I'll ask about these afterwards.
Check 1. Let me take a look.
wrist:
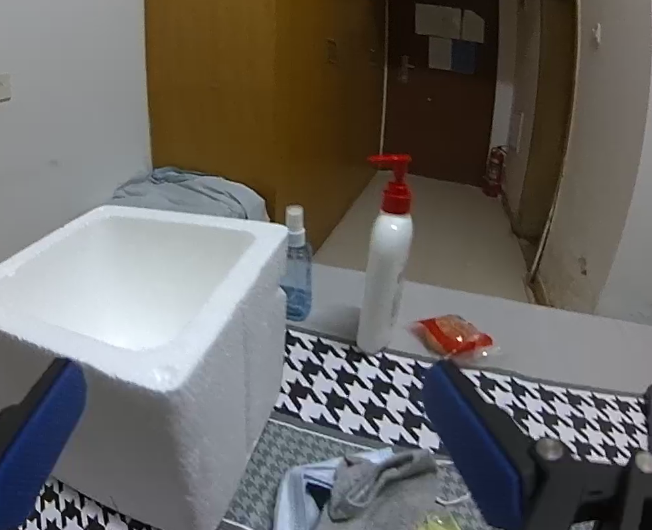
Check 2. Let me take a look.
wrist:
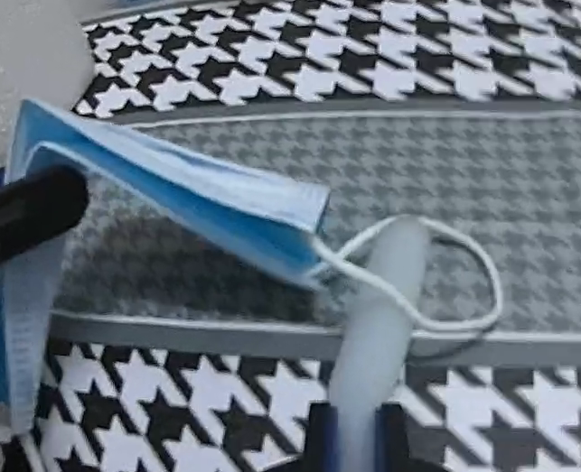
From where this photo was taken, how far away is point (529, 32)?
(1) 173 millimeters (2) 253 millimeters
(2)
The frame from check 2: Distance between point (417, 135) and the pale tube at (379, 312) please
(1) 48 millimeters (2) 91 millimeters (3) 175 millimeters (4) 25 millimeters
(2)
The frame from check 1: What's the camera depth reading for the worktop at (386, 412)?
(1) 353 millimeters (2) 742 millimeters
(1)
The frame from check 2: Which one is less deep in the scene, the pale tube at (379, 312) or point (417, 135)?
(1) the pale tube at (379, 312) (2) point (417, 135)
(1)
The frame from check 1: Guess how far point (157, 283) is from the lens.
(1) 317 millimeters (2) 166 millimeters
(1)
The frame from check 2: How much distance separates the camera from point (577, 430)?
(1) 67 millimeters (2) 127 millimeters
(2)
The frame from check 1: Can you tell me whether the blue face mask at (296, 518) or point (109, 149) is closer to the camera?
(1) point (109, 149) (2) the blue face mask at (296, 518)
(2)
